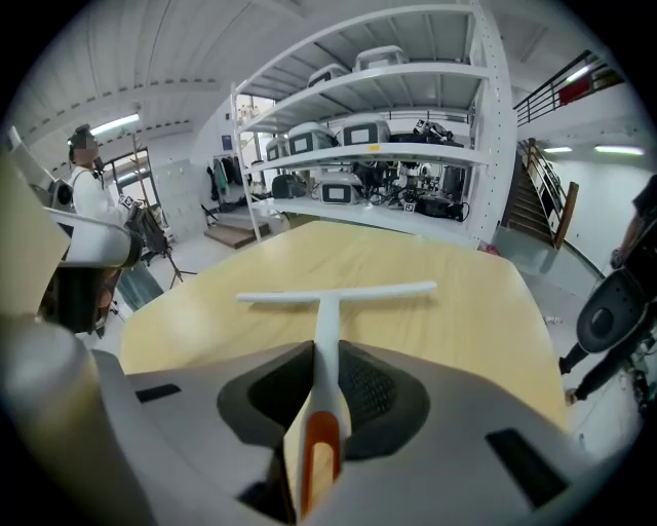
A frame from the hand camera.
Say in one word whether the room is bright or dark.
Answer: Bright
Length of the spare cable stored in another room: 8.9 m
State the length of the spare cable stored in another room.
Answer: The spare cable is 8.9 m long.
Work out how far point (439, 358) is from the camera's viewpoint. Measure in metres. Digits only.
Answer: 0.110
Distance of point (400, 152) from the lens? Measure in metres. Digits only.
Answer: 0.612
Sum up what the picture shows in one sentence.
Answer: A wide-angle view from a gripper shows a pale T-shaped tool at a light wooden table in a workshop-like room with loaded white shelves.
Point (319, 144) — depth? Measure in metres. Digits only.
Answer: 0.935
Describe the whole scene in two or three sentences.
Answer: A pale T-shaped tool lies on a light wooden table, with the grey body and dark fingers of a gripper in the foreground. Behind the table, white metal shelves hold grey and white cases along with a jumble of dark equipment. People stand at the left and right sides of a large white room, and a staircase rises on the right.
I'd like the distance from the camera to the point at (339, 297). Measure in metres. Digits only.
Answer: 0.158
